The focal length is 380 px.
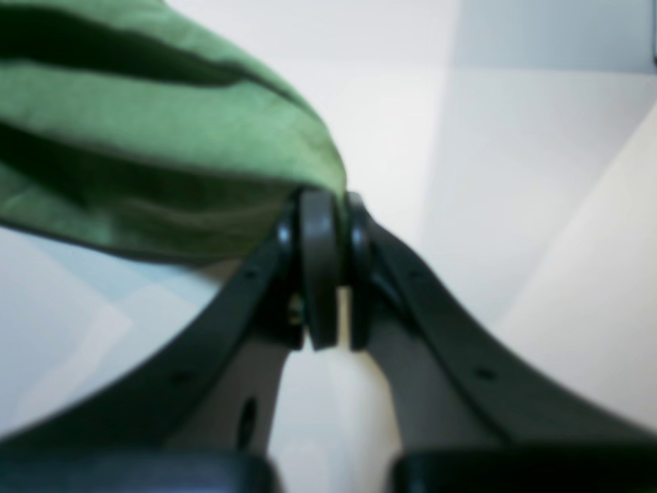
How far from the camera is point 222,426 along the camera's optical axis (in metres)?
0.061

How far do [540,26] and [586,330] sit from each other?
0.676 ft

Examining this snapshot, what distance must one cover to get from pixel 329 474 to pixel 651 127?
12.98 inches

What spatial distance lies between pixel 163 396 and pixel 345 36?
0.205 metres

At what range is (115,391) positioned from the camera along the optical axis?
0.180ft

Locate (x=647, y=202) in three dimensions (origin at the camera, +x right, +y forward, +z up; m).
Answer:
(0.236, 0.269, 0.033)

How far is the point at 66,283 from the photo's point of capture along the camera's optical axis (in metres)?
0.160

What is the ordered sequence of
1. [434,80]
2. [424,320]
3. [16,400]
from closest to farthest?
1. [424,320]
2. [16,400]
3. [434,80]

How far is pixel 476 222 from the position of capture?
0.729 feet

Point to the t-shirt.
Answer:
[105,137]

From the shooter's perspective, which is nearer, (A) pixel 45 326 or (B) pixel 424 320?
(B) pixel 424 320

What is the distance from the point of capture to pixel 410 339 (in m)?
0.073

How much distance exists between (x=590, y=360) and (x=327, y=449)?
0.604 feet

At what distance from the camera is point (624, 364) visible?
25.1cm

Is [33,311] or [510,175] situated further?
[510,175]

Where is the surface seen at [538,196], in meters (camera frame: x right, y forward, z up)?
(0.135, 0.238, 0.032)

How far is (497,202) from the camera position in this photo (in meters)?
0.228

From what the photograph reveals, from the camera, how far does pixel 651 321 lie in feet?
0.859
